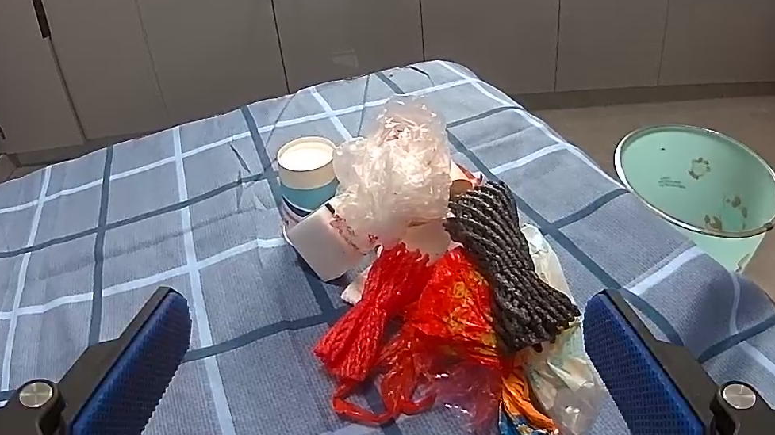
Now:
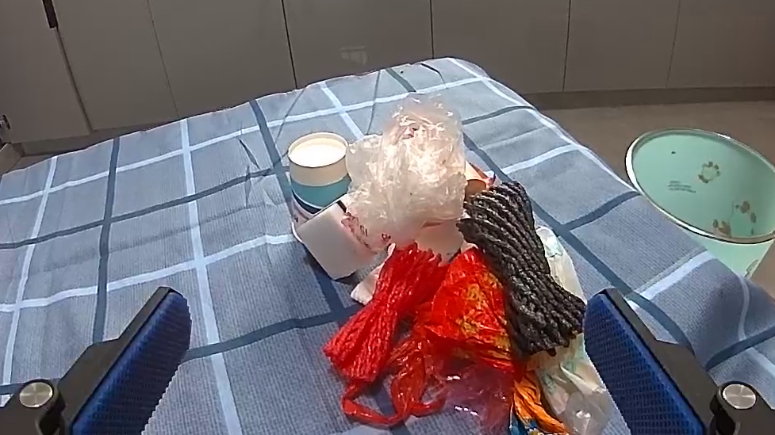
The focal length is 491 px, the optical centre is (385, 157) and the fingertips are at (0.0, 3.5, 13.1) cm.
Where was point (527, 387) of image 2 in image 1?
[515, 383]
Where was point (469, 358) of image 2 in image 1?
[456, 355]
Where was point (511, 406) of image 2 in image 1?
[499, 403]
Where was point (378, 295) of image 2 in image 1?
[367, 295]
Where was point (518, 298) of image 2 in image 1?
[502, 295]
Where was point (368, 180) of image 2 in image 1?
[355, 182]
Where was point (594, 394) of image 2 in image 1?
[582, 389]
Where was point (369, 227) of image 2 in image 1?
[356, 227]
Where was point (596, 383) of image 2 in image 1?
[585, 379]
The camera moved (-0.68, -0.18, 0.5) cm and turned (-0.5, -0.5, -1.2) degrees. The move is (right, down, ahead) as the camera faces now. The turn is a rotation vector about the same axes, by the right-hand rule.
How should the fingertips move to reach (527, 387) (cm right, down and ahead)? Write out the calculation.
Same point in image 1: (515, 383)
Lens distortion: too large to triangulate
Depth by eye ~ 25.3 cm
Right of the camera ~ 8.3 cm
Down from the camera ~ 13.3 cm
Offset = (right, down, depth) - fingertips = (8.3, 13.3, 25.3) - (0.0, 3.5, 13.1) = (8.3, 9.8, 12.2) cm
Would the fingertips close on that exact spot? no
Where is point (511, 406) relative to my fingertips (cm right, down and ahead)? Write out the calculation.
Same point in image 1: (499, 403)
Lens distortion: too large to triangulate
Depth by eye ~ 25.3 cm
Right of the camera ~ 7.4 cm
Down from the camera ~ 14.6 cm
Offset = (right, down, depth) - fingertips = (7.4, 14.6, 25.3) - (0.0, 3.5, 13.1) = (7.4, 11.1, 12.2) cm
Would the fingertips close on that exact spot? no
